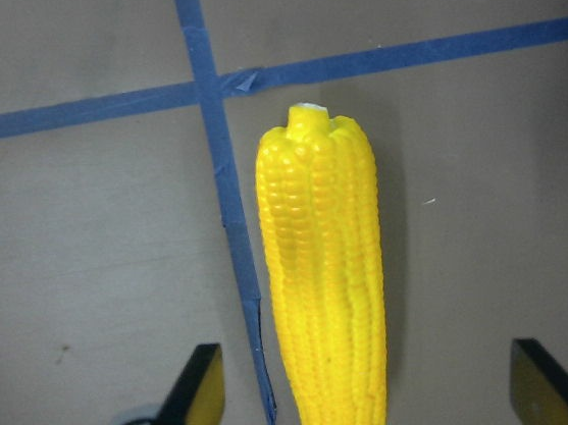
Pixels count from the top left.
Quick sanity check: is the corn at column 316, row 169 closer than 4 cm to the end effector tips? True or false?
False
